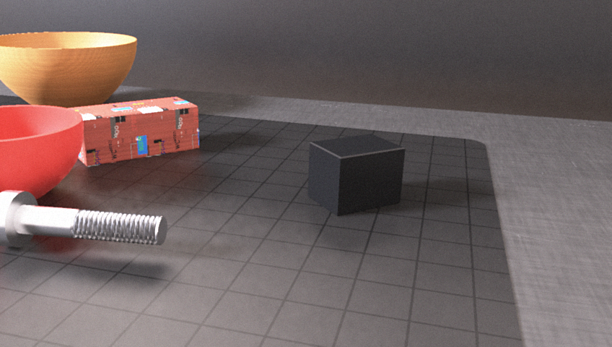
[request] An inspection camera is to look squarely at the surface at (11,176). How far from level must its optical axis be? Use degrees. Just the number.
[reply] 23
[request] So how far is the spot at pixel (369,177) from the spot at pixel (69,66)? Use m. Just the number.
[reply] 0.327
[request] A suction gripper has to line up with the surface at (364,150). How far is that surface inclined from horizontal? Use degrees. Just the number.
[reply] 1
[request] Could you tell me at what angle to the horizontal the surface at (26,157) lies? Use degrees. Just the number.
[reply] 83
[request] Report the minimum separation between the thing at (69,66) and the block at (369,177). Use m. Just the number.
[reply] 0.275
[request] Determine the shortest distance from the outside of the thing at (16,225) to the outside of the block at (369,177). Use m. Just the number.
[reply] 0.108
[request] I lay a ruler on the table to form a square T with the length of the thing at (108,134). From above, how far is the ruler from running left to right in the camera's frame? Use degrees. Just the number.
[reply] 53
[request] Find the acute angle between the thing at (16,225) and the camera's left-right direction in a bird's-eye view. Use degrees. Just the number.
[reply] 7
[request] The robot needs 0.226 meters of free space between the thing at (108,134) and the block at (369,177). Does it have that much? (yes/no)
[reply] No.
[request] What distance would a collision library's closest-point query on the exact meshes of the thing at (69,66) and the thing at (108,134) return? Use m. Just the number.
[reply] 0.090
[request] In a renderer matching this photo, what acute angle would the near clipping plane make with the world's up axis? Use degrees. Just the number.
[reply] 20
